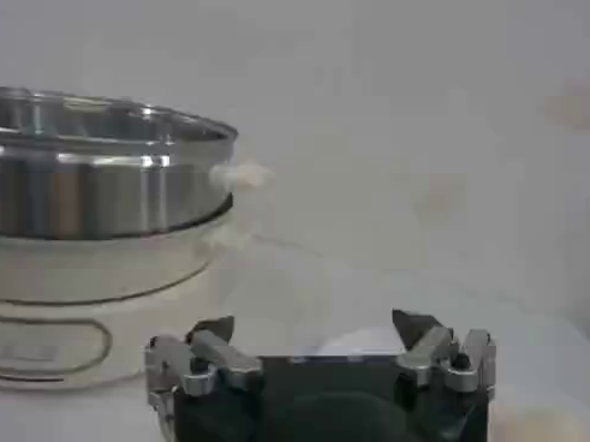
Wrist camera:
**Determine whether the surface at (571, 264) or the surface at (576, 370) is closer to the camera.
A. the surface at (576, 370)
B. the surface at (571, 264)**
A

**What distance separates the surface at (535, 392) from the camera?
A. 0.396 metres
B. 0.100 metres
C. 0.199 metres**
A

**Determine whether the surface at (18, 215) is located at a distance greater than 0.2 metres from the camera.
A. Yes
B. No**
A

